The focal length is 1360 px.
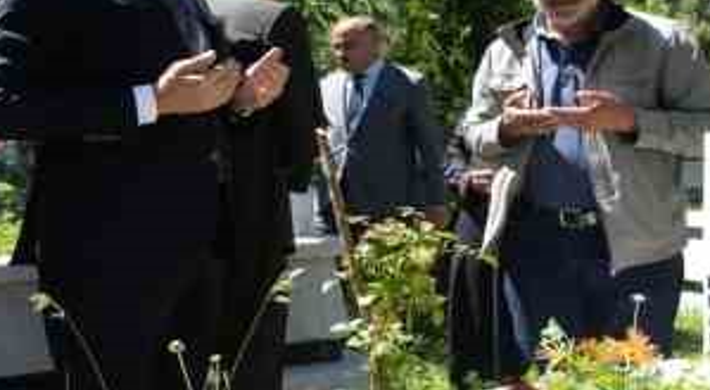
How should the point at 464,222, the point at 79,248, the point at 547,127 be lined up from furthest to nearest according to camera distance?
the point at 464,222, the point at 547,127, the point at 79,248

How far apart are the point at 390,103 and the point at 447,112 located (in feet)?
6.99

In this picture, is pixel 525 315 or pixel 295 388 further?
pixel 295 388

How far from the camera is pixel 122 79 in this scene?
3315 millimetres

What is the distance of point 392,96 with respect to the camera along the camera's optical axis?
646 cm

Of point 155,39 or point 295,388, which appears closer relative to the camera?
point 155,39

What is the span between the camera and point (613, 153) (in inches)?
153

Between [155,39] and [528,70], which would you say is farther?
[528,70]

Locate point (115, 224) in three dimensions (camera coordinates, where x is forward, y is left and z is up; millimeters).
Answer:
(3208, 566, -70)

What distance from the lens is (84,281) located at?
323cm

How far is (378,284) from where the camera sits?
257 centimetres

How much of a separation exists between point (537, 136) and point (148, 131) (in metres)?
1.31

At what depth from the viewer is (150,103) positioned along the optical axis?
3165 mm

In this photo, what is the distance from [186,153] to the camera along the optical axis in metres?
3.32

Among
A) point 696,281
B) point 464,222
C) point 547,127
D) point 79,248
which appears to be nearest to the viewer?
point 79,248

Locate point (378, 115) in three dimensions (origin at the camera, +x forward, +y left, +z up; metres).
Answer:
(6.44, -0.11, 0.38)

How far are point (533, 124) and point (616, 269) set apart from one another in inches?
18.7

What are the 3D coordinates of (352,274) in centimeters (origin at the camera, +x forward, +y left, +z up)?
(257, 0, -15)

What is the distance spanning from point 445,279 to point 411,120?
0.79 metres

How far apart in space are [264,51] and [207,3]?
208 millimetres

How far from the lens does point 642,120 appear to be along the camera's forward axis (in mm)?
3822

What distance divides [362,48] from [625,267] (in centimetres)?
288

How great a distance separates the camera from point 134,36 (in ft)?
10.9
